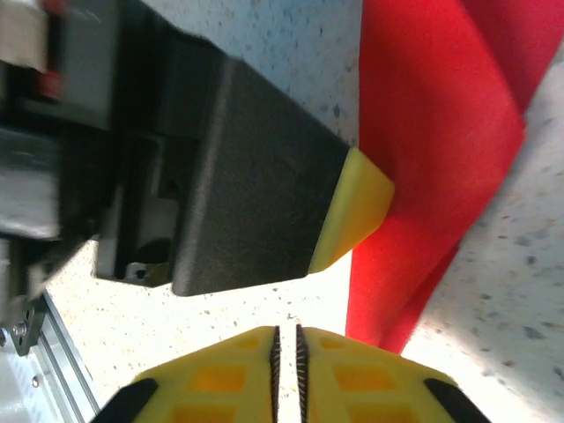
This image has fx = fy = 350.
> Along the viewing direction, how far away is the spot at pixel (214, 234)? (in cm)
8.2
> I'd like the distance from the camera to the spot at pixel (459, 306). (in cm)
11.0
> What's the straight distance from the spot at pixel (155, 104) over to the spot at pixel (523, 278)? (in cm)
11.1
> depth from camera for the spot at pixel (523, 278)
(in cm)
10.0
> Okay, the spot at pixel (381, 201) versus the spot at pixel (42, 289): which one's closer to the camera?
spot at pixel (42, 289)
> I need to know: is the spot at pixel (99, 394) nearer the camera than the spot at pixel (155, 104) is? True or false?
false
